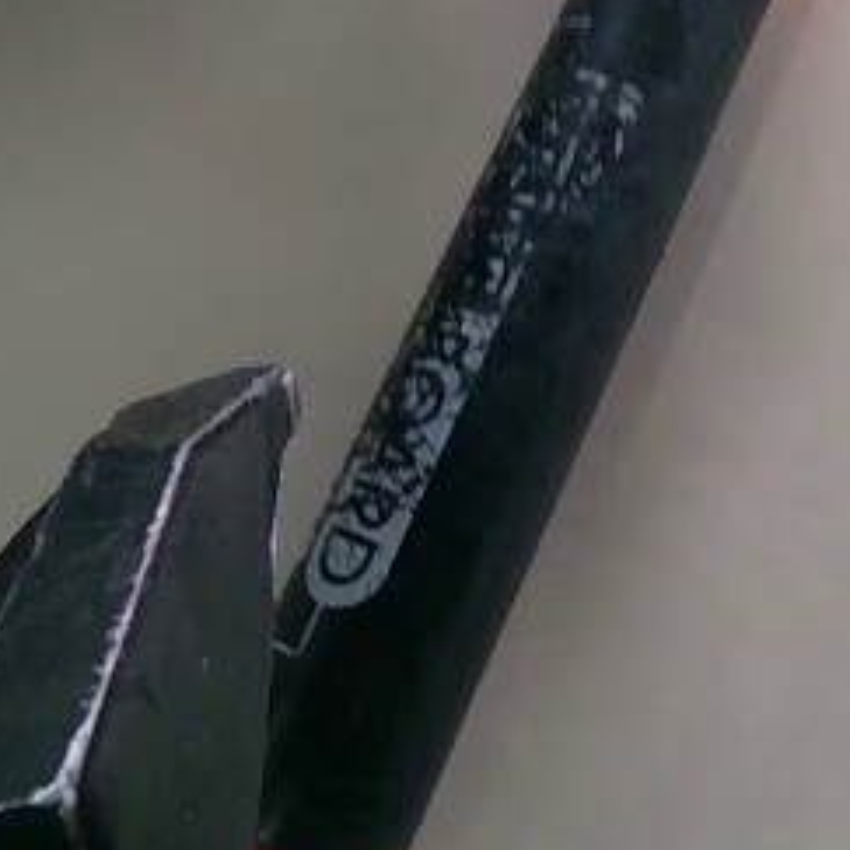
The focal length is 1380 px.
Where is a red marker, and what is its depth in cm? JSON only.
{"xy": [540, 271], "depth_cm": 12.7}
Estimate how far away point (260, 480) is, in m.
0.09
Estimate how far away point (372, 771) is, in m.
0.12
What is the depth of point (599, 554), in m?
0.13
